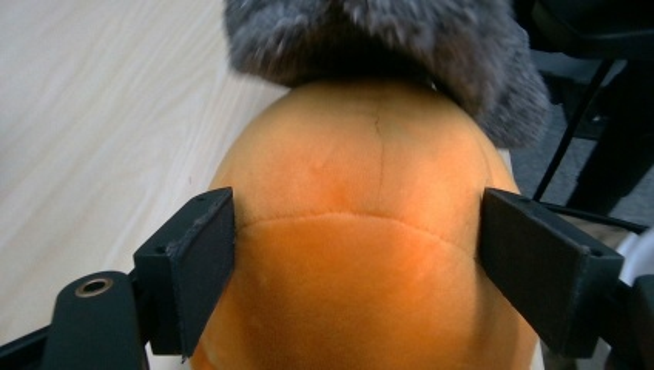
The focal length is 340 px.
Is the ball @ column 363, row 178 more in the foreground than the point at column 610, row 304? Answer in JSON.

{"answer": false}

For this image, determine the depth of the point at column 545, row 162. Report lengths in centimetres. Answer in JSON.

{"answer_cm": 106.8}

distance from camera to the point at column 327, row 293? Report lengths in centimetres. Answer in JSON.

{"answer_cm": 7.8}

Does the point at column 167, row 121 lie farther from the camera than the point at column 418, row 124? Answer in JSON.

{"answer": true}

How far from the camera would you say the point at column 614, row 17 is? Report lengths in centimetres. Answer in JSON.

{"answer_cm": 25.0}

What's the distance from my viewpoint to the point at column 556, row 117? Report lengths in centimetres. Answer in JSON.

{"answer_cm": 118.1}

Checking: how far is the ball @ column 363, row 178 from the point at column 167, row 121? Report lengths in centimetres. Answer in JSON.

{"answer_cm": 21.3}

